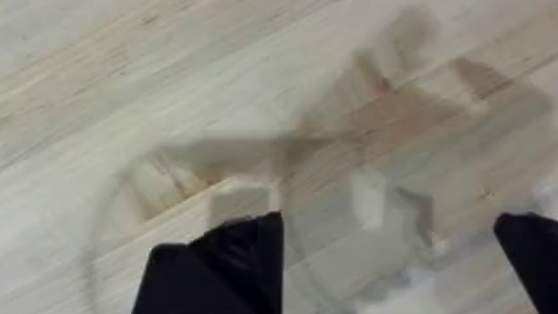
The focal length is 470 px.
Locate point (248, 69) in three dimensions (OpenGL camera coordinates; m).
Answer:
(-0.026, 0.074, -0.408)

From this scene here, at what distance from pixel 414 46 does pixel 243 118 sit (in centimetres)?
16.3

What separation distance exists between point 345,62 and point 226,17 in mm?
109

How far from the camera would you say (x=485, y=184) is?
1.362 feet

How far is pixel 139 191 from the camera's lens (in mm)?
392

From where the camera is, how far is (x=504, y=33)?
16.86 inches

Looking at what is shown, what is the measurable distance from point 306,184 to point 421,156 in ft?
0.340

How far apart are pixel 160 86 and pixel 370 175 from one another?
0.636 feet

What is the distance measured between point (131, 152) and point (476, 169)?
11.73 inches

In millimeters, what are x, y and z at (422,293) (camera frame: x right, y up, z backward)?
(125, -119, -403)

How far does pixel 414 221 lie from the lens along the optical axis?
408mm

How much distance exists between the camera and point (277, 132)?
40.5 cm

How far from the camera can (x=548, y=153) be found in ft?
1.385

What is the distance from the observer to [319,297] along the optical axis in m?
0.396

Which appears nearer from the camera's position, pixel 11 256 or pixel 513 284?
pixel 11 256

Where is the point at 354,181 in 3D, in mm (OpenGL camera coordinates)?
(66, -21, -407)

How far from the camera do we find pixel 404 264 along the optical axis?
0.404 m

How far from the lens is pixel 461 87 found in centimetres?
42.1

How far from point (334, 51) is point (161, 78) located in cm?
14.9
